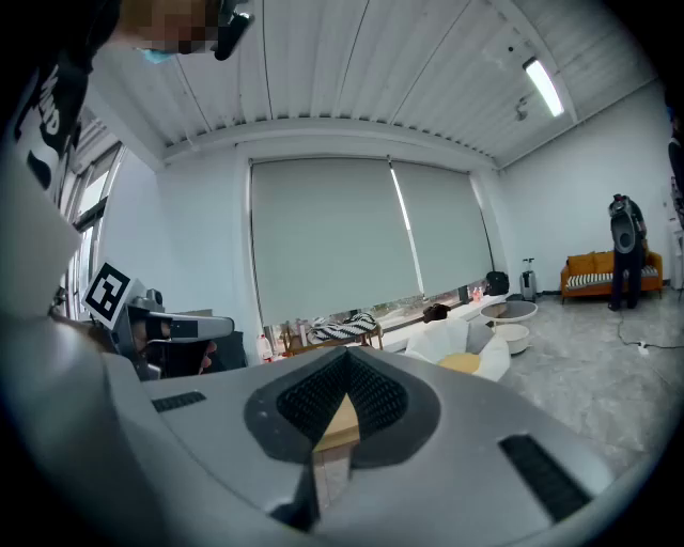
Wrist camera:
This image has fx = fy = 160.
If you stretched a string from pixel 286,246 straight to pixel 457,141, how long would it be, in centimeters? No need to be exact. 314 cm
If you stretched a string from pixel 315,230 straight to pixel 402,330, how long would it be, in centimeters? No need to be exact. 146 cm
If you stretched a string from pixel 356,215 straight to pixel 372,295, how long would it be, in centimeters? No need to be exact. 90 cm
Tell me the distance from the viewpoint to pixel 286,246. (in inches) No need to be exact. Depth: 61 in.
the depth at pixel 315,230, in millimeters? 1639 mm from the camera.
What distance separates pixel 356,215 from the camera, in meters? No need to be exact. 1.75 m from the camera.
